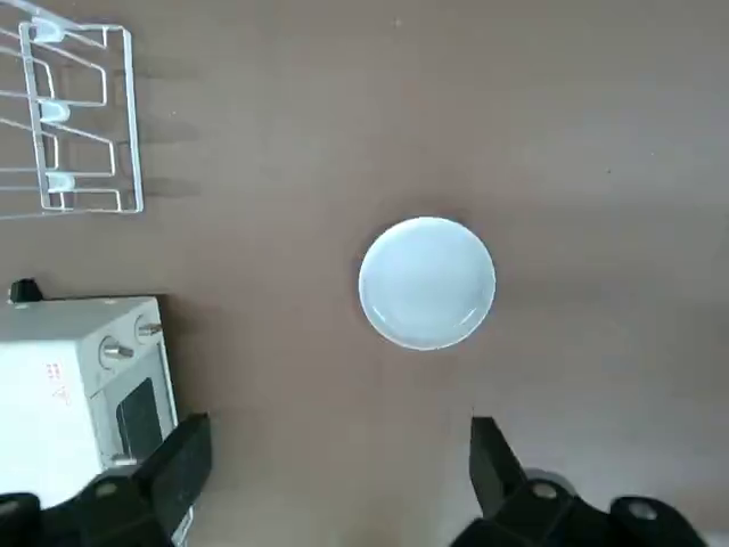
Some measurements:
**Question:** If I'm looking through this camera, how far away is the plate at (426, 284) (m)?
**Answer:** Around 0.616 m.

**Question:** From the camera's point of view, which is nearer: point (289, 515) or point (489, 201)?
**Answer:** Point (489, 201).

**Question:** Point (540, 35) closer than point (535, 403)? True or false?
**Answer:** True.

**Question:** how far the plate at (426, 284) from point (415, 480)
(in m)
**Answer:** Around 0.319 m.

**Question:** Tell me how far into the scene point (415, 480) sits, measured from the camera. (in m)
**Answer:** Around 0.693 m.

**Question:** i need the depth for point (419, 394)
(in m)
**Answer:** Around 0.660 m.

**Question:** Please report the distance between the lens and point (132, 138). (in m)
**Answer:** Around 0.584 m.

